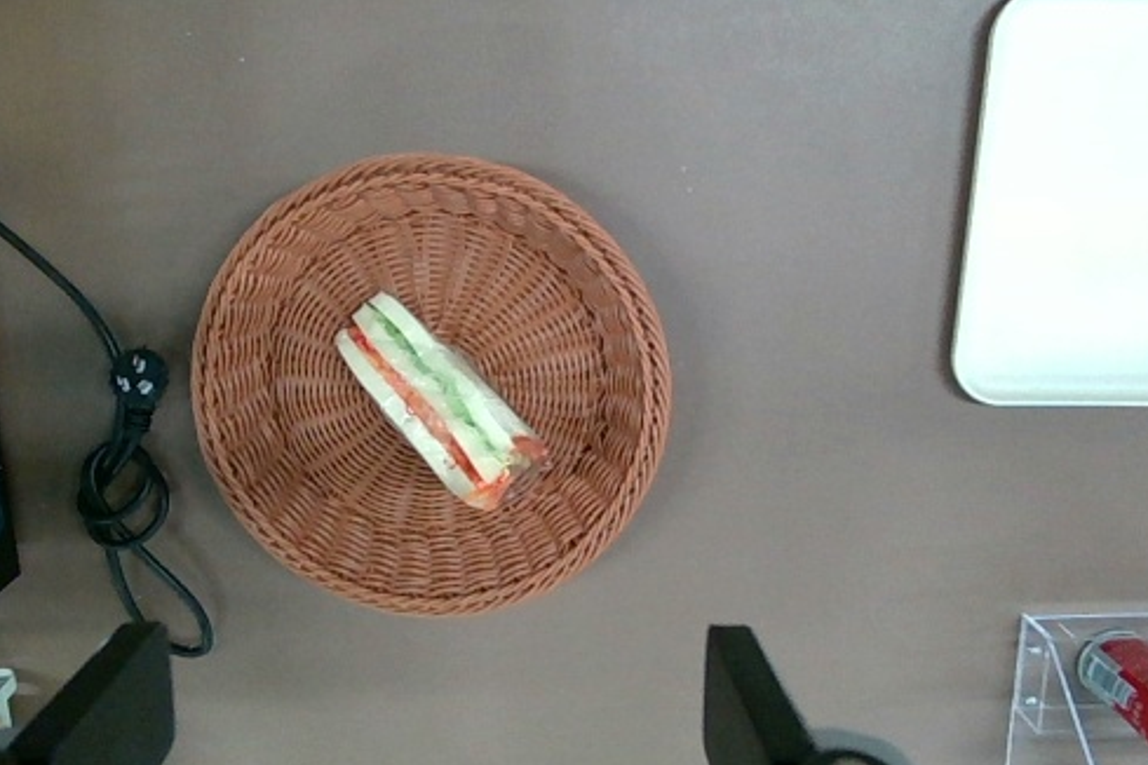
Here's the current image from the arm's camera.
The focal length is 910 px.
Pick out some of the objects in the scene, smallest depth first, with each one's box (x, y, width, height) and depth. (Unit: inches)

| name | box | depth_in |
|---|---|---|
| wrapped sandwich | [336, 293, 211, 216] | 19.6 |
| brown wicker basket | [193, 155, 478, 460] | 22.8 |

